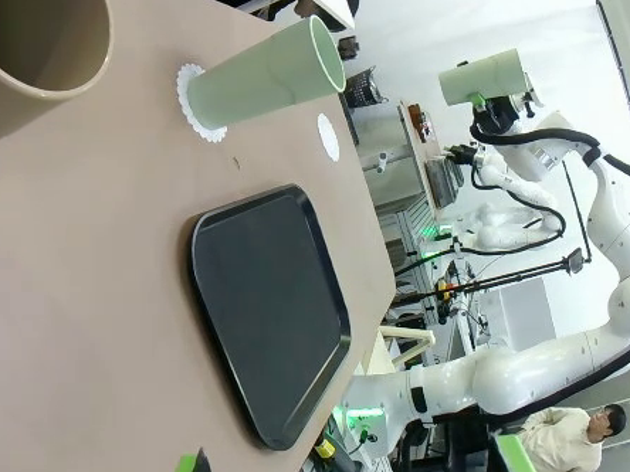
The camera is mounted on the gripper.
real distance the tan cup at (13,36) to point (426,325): 251 centimetres
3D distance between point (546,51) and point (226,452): 301 centimetres
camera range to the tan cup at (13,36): 21 centimetres
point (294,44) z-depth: 49 centimetres
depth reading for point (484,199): 281 centimetres
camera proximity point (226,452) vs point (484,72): point (226,452)
